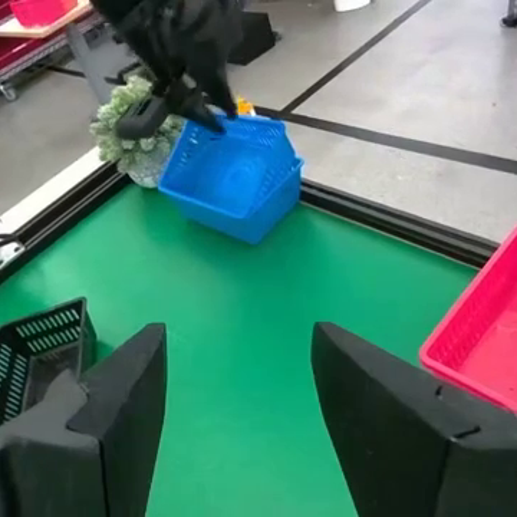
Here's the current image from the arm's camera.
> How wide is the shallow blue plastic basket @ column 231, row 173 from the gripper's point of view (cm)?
around 17.0 cm
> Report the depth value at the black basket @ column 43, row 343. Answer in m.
around 0.530 m
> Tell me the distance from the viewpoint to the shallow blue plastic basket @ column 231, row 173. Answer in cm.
around 62.0 cm
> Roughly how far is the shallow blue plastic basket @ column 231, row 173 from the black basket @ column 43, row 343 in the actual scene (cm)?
around 31.9 cm
